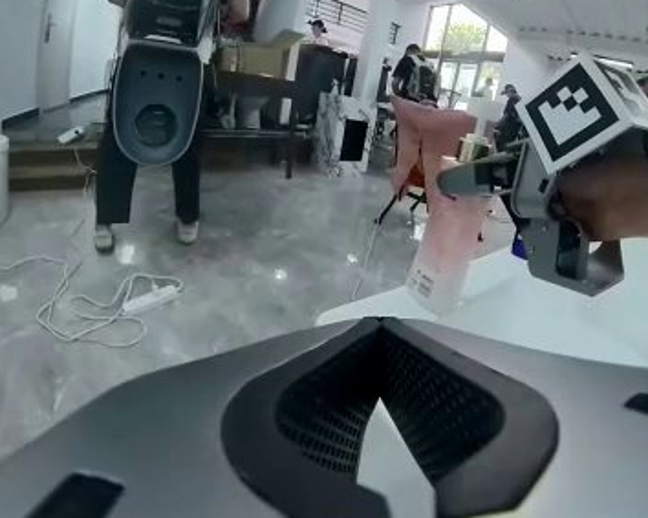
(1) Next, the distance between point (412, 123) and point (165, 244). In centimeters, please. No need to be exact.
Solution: 143 cm
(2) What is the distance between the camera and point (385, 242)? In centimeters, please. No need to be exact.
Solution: 170 cm
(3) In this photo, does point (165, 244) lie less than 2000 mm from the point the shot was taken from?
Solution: yes
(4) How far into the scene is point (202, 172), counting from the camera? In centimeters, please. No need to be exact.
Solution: 222 cm
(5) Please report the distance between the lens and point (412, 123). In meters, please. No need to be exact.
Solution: 1.28 m
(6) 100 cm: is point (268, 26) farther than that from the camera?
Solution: yes
